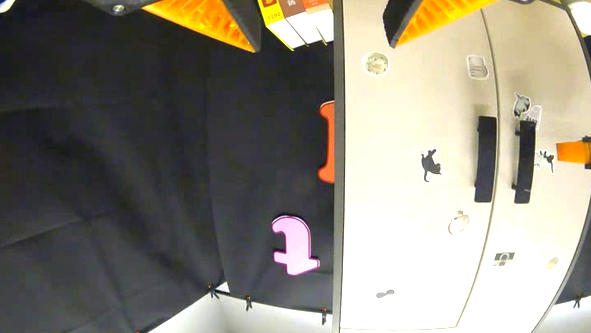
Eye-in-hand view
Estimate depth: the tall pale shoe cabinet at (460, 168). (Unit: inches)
Somewhere near 13.7 in.
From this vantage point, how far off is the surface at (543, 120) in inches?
Roughly 11.5 in.
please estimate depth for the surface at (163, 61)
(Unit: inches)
Depth: 30.5 in.
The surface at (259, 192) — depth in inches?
Depth: 39.5 in.
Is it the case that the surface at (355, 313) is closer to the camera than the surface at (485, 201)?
no
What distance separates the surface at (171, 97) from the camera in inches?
The surface at (171, 97) sits about 33.0 in away.
